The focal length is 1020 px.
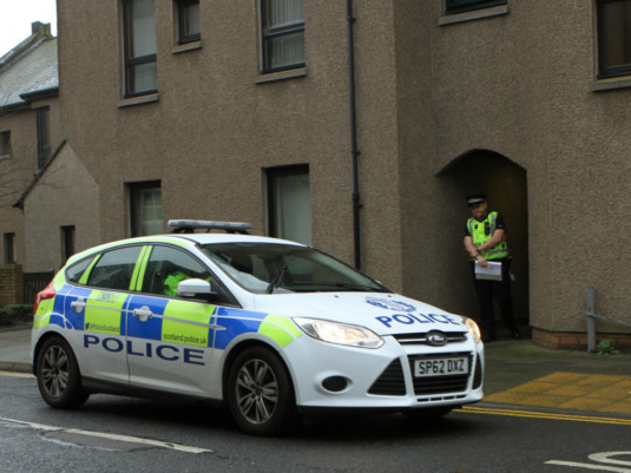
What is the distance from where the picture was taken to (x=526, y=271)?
16.6 meters

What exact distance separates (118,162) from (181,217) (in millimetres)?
1879

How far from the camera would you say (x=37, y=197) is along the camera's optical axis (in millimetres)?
21352

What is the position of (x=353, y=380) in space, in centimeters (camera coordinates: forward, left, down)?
(707, -26, 100)

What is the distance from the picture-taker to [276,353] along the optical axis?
731 cm

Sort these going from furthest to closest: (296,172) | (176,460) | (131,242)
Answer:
(296,172) → (131,242) → (176,460)

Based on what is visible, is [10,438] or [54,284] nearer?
[10,438]

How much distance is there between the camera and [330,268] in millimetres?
8778

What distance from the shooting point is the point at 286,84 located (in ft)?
52.1

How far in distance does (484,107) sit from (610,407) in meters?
6.42

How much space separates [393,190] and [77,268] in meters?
5.98

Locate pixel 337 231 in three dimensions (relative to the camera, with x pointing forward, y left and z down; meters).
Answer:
(15.21, -0.33, -0.07)

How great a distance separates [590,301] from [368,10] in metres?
5.33

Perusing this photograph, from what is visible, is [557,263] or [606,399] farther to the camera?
[557,263]

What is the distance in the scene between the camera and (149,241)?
352 inches

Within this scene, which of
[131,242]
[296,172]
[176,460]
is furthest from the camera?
[296,172]

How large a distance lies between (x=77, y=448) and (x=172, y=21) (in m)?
11.6

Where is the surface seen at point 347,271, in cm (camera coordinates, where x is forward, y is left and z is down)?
(886, -28, 31)

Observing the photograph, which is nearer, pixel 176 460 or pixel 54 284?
pixel 176 460

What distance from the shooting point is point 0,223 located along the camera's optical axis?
35.6 meters

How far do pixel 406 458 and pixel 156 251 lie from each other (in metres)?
3.15

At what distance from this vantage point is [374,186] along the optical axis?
14.7 meters

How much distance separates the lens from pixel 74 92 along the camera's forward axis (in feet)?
64.5
